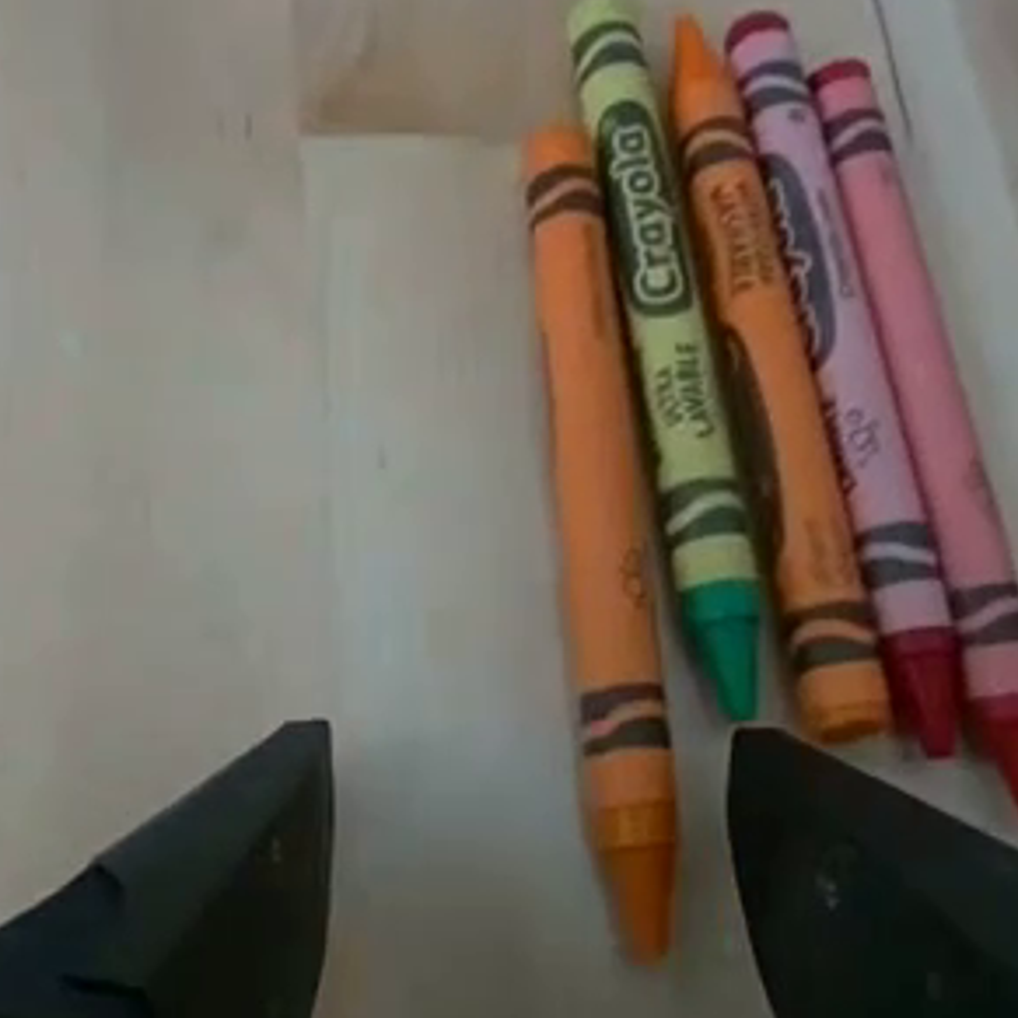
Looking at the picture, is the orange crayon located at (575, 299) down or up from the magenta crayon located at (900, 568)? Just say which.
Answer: up
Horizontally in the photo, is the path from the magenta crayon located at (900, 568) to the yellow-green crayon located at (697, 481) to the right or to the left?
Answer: left
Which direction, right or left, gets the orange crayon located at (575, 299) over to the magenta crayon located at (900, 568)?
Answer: right
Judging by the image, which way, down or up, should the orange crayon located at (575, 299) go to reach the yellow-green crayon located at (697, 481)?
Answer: down
